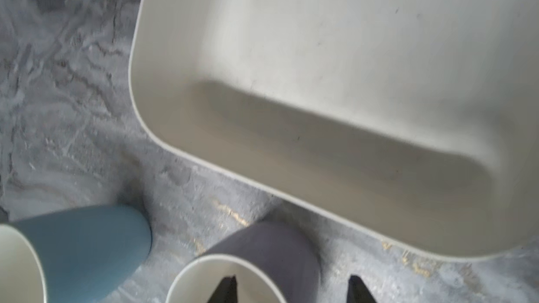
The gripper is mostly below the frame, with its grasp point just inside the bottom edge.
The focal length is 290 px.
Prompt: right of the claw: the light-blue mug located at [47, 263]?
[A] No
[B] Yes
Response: A

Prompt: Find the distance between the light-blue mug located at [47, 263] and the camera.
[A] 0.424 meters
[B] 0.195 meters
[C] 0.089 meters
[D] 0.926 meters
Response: B

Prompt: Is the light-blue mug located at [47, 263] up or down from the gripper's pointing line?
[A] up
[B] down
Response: B

